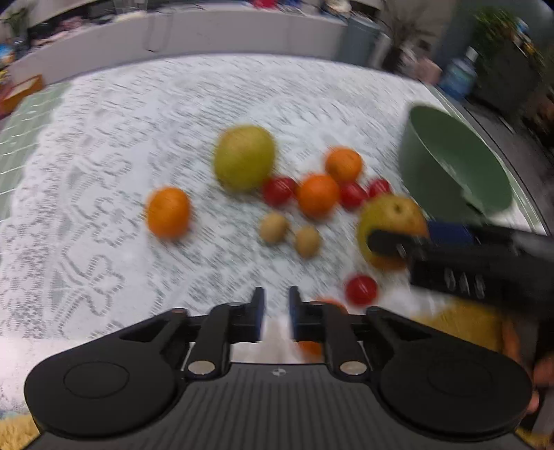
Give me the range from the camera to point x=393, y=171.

It's about 333 millimeters away.

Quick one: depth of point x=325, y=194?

Approximately 237 millimeters.

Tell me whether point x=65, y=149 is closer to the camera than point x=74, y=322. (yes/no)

No.

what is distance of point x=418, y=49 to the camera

1729 millimeters or so.

